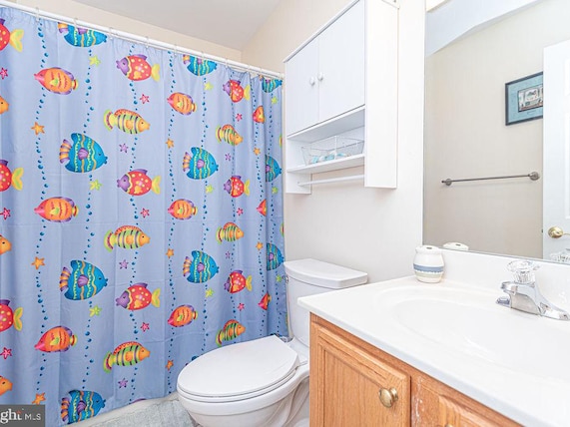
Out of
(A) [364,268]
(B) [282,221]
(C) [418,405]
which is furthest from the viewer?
(B) [282,221]

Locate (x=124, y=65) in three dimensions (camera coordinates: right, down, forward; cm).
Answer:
(-83, -77, 153)

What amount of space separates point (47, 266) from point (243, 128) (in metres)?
1.24

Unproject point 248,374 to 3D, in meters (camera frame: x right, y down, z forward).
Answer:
(-0.15, 0.65, 1.18)

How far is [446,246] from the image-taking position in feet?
3.37

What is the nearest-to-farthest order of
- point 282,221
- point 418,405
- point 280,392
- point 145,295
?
1. point 418,405
2. point 280,392
3. point 145,295
4. point 282,221

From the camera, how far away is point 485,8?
939 millimetres

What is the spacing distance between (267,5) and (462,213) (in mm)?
1958

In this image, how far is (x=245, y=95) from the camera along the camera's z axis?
6.04 ft

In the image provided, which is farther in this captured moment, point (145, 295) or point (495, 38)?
point (145, 295)

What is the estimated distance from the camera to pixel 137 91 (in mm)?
1561

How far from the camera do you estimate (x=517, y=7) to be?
0.86 metres

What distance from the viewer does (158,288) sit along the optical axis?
161cm

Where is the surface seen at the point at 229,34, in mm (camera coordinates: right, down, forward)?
(-462, -1497, 2441)

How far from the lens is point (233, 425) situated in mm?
1101

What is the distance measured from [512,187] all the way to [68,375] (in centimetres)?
204

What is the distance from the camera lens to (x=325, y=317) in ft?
2.50

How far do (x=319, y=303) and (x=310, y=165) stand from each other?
2.74 feet

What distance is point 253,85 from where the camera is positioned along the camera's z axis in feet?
6.18

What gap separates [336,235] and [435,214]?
56 centimetres

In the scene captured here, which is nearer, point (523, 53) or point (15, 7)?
point (523, 53)

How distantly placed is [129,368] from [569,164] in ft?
6.60

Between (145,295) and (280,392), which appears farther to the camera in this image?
(145,295)
